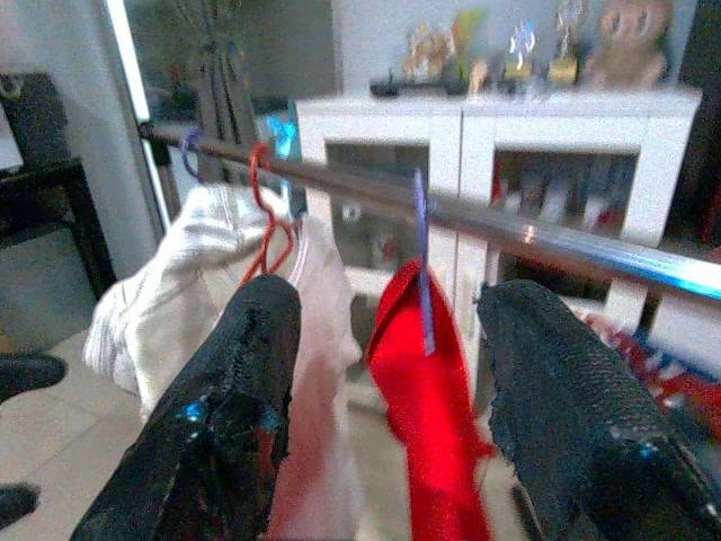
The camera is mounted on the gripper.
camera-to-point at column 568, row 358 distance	69 mm
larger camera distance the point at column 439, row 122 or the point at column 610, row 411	the point at column 439, row 122
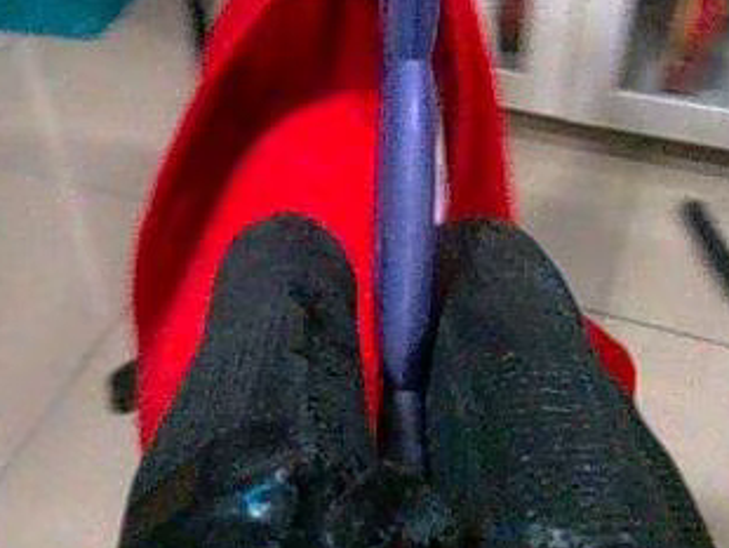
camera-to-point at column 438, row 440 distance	74 mm
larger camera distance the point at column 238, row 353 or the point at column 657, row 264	the point at column 657, row 264
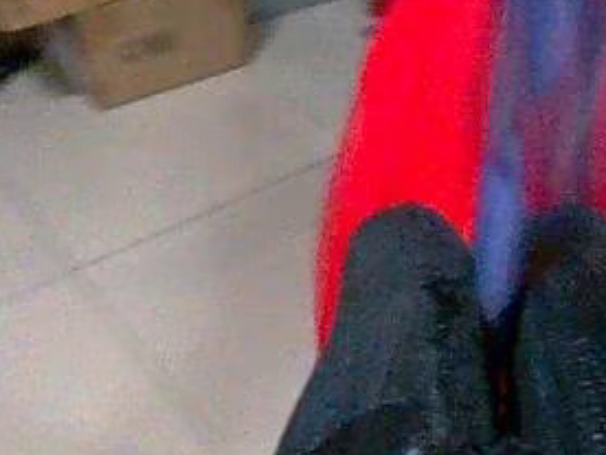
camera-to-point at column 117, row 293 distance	1127 mm
